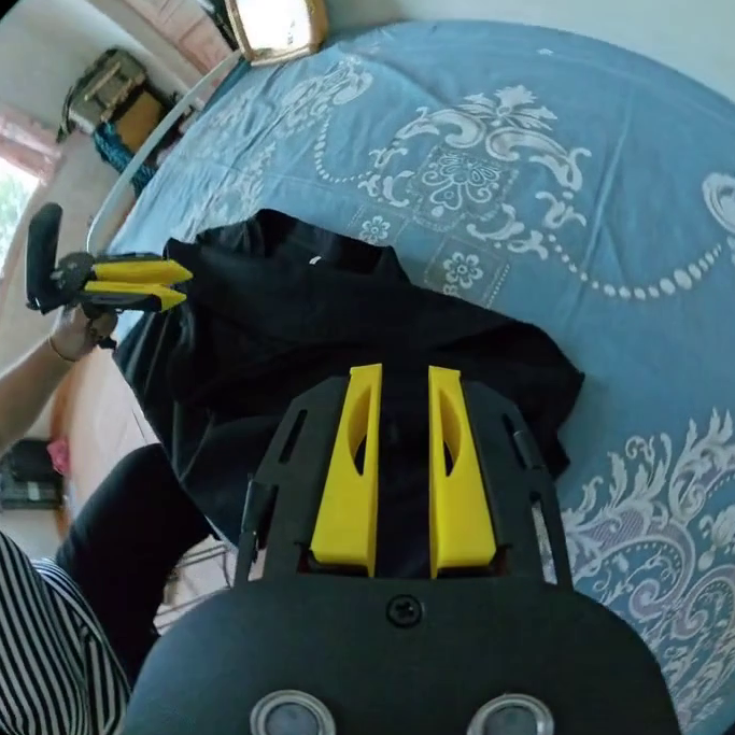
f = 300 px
Q1. Depth to point (555, 180), please. Answer in mm. Tell me briefly.
A1. Approximately 276 millimetres.

Q2. Depth reading at point (581, 415) (mm)? Answer in a sentence.
A2. I'd estimate 225 millimetres.

Q3. Point (296, 137): less than 200 millimetres from camera? True or false?
A3. False

Q4. Looking at this photo, is point (256, 409) farther from the camera than point (580, 428)? True or false?
A4. True

Q5. am i right that point (224, 429) is further from camera than point (632, 485)
True or false?
A5. True

Q6. dist point (581, 415) to point (555, 180) (mm)? Tell me briefly.
A6. 279 millimetres

